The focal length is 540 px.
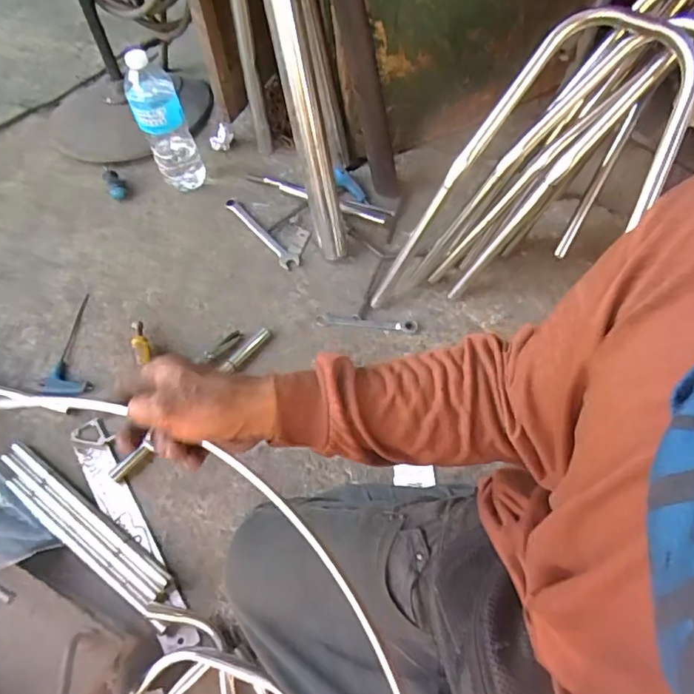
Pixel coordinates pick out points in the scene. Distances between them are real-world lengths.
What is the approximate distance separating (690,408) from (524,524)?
278 mm

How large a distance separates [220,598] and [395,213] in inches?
26.99

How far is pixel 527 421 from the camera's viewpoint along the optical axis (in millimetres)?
379

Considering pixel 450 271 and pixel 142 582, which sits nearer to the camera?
pixel 142 582

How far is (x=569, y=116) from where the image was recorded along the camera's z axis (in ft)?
2.407

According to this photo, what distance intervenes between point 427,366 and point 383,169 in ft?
2.523

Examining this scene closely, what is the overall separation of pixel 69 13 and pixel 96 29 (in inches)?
17.54

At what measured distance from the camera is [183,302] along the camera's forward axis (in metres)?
0.916

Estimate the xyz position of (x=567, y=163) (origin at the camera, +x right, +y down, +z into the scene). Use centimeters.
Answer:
(30.8, -25.7, 75.1)

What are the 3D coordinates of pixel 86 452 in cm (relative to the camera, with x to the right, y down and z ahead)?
(-37.1, 15.0, 77.8)

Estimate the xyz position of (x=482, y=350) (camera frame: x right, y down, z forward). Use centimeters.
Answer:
(10.5, 0.2, 41.7)

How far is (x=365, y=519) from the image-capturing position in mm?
565

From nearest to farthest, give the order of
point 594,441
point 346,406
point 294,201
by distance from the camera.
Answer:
1. point 594,441
2. point 346,406
3. point 294,201

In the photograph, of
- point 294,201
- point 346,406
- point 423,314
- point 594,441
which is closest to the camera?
point 594,441

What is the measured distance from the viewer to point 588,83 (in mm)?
710

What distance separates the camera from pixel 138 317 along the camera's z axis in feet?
2.945

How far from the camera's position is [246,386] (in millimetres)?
389

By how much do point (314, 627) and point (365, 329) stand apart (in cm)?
46.0

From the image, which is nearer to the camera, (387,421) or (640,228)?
(640,228)

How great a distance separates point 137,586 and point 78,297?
501 mm

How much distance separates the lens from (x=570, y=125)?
0.738m

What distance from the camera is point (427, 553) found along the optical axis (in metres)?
0.519

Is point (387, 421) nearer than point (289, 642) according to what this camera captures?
Yes
